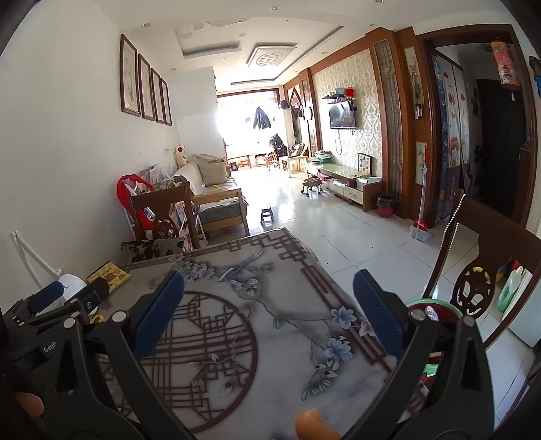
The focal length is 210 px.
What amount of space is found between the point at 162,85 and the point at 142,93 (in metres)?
1.119

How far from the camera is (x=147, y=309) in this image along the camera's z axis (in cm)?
7.5

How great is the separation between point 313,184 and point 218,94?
3361 mm

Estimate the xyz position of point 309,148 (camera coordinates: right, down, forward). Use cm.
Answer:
(92.0, -146.1, 452.1)

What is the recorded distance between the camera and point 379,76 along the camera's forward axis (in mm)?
1876

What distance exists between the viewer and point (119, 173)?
3.619ft

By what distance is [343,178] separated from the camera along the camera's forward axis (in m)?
2.944

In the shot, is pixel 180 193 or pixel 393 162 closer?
pixel 180 193

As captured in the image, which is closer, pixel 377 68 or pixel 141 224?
pixel 141 224

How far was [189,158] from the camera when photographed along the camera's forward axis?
343.0 cm

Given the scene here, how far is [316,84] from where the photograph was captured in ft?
11.324

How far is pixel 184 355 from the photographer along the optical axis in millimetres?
344

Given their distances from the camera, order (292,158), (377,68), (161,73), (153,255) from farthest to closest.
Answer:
(292,158)
(161,73)
(377,68)
(153,255)

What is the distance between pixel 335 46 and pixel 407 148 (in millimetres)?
1946

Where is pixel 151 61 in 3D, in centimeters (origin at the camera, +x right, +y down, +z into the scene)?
(-143.5, -185.7, 175.0)

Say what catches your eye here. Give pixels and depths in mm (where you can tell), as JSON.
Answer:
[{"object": "sofa", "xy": [216, 193], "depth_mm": 2205}, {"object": "green-rimmed bin", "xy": [436, 306]}]

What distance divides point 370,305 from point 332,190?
11.032 feet

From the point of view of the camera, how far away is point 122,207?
1091 mm
